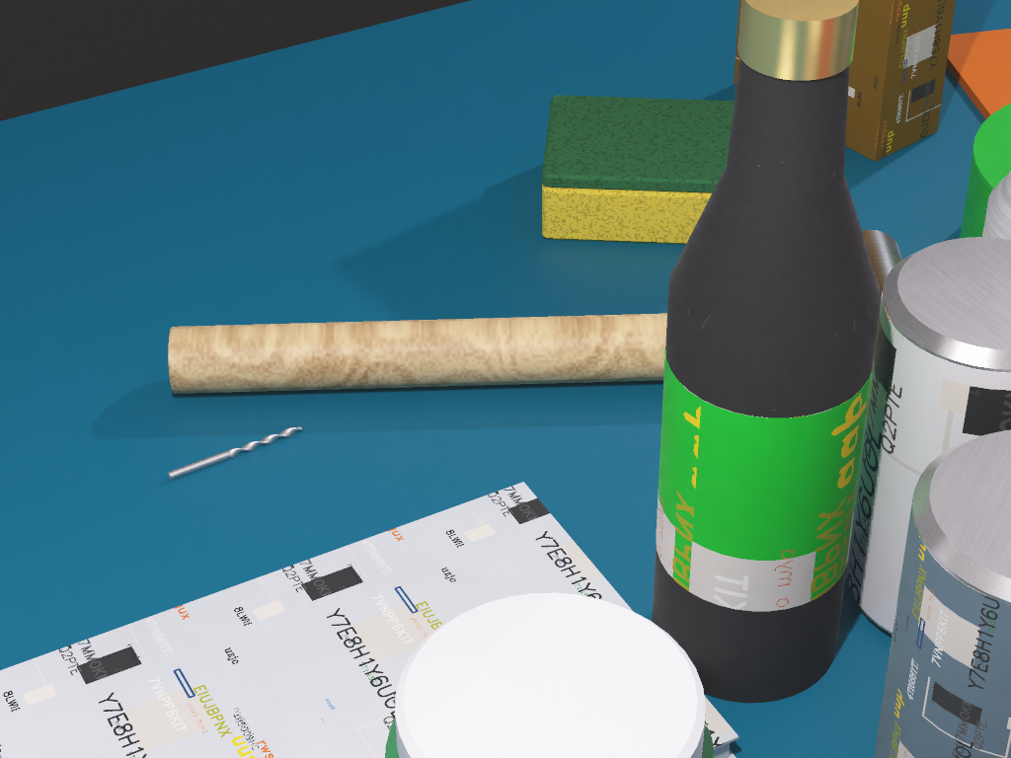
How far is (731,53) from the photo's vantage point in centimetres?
97.8

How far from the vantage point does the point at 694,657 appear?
2.118 feet

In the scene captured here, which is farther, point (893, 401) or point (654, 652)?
point (893, 401)

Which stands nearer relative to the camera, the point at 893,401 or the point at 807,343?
the point at 807,343

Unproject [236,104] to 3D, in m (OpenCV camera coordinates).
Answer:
(-0.123, -0.126, 0.944)

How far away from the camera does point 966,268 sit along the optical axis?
24.52 inches

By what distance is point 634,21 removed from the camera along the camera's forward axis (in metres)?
1.004

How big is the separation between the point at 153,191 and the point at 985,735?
46.4 cm

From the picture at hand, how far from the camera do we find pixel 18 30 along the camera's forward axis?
3.304 feet

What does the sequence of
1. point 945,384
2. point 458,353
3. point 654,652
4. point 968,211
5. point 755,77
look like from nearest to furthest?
point 654,652 < point 755,77 < point 945,384 < point 458,353 < point 968,211

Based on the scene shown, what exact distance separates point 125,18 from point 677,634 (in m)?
0.525

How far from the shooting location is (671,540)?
0.628m

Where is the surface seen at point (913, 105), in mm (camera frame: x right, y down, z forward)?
(177, -119, 897)

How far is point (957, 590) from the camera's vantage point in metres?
0.543

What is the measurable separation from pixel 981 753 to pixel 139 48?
2.076 ft

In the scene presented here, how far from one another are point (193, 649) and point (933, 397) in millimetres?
243

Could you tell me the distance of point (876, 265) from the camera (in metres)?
0.792

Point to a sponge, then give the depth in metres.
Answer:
[631, 167], 0.839 metres
